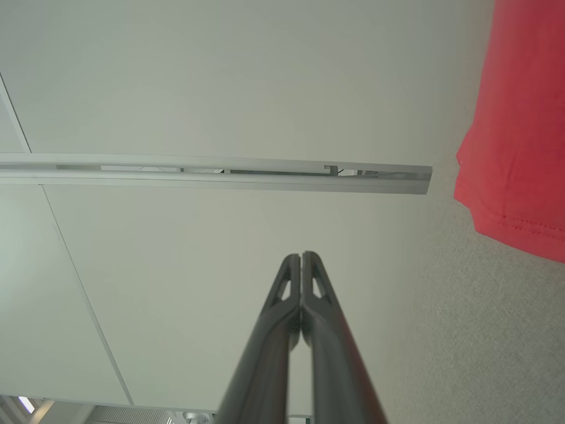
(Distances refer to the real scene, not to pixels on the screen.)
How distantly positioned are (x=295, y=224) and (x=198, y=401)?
957 mm

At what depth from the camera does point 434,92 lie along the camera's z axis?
613 mm

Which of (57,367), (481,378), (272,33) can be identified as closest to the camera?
(481,378)

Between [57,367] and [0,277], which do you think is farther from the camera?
[57,367]

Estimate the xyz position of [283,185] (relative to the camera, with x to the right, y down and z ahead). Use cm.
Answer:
(0.4, -6.6, 74.7)

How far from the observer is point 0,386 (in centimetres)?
134.9

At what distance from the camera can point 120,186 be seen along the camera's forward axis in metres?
0.808

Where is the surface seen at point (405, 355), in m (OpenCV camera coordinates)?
(0.196, 0.227, 0.426)

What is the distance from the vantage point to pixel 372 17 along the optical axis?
22.52 inches

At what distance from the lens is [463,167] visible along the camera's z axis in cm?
21.5

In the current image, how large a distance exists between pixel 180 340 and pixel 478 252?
1046 millimetres

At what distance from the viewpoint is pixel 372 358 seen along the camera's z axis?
938mm

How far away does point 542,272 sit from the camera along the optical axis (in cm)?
17.9

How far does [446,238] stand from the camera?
1.064 feet

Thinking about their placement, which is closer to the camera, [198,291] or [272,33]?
[272,33]

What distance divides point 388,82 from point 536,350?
0.577 metres

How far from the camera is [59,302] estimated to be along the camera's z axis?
1.029 m

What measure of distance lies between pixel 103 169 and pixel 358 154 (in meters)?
0.668

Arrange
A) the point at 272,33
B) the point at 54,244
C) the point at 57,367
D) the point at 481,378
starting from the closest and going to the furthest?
1. the point at 481,378
2. the point at 272,33
3. the point at 54,244
4. the point at 57,367

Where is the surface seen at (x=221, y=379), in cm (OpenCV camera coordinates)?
(-23.9, 66.0, 109.5)

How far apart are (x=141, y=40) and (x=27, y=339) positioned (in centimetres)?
124.2

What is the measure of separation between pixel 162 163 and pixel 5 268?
0.747 metres

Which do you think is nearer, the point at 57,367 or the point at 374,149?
the point at 374,149
